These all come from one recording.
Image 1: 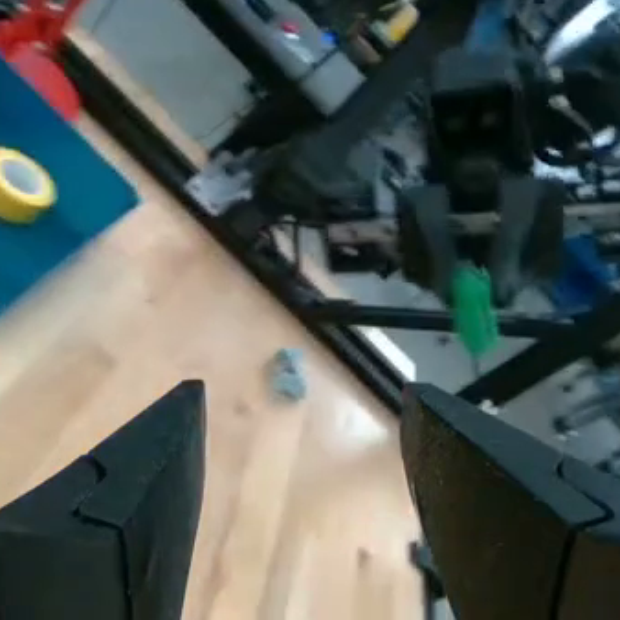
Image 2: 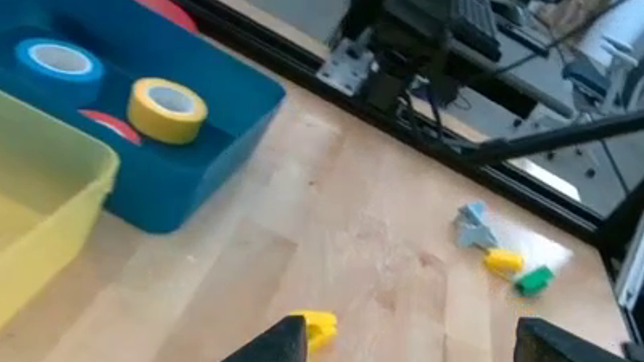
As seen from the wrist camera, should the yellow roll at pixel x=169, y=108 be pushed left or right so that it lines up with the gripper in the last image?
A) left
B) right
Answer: B)
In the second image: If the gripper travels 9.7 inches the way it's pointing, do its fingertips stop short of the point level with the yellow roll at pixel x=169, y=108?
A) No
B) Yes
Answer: B)
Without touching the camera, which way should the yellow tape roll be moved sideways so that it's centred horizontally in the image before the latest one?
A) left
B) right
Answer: B)
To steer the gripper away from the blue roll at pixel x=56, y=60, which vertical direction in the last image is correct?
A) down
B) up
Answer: A)
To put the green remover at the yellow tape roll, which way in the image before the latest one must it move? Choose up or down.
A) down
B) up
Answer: B)
